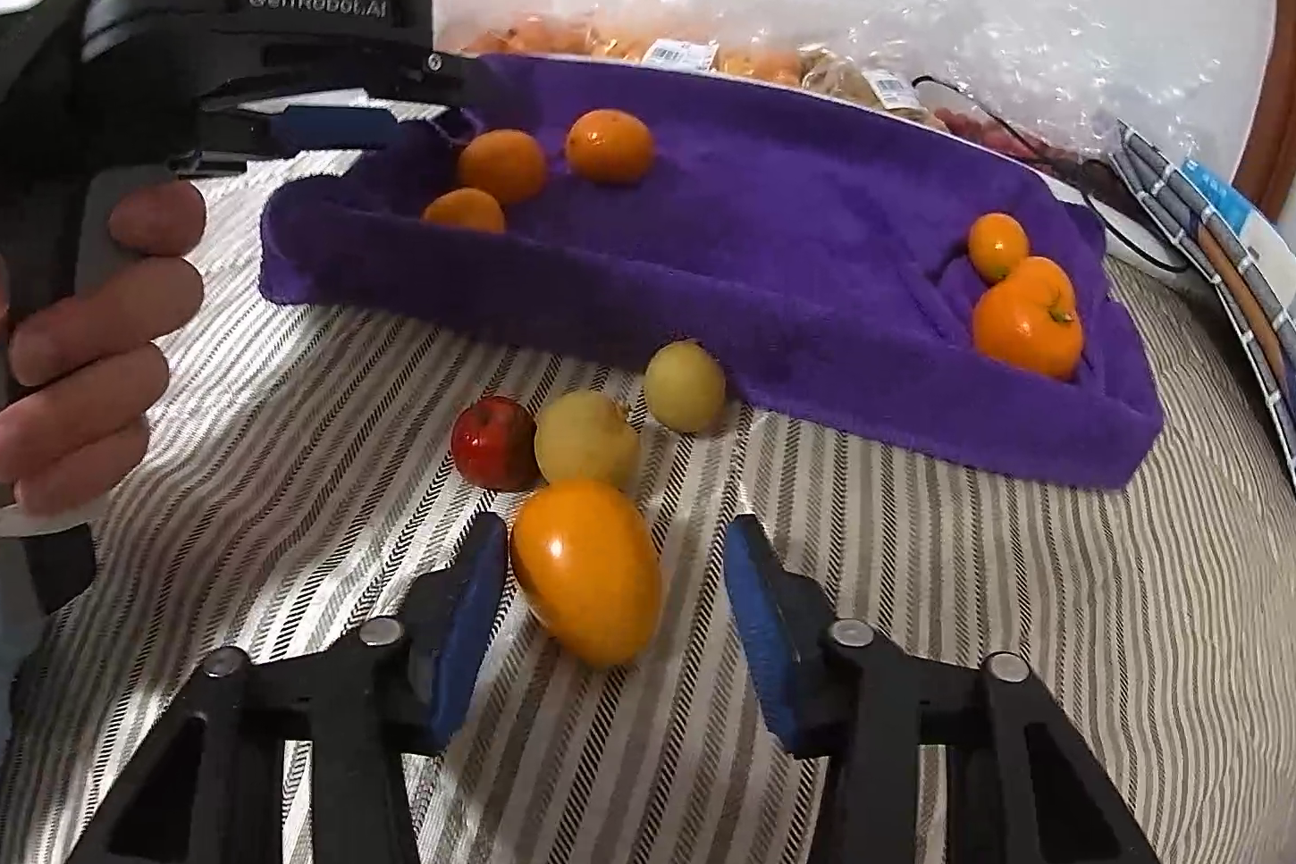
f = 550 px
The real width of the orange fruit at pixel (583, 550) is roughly 28 mm.
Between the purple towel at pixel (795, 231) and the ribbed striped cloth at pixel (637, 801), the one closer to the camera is the ribbed striped cloth.
